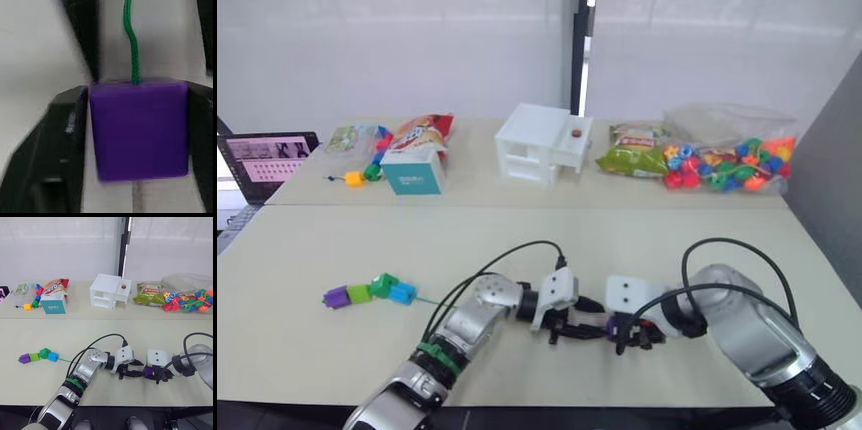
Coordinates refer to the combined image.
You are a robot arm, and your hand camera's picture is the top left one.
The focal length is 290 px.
Input: Depth to the purple block at column 140, row 129, please. Measure in centimetres. Format: JSON
Output: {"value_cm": 8.5}
Input: Quick check: width of the purple block at column 140, row 129 (centimetres)? Format: JSON
Output: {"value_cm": 2.9}
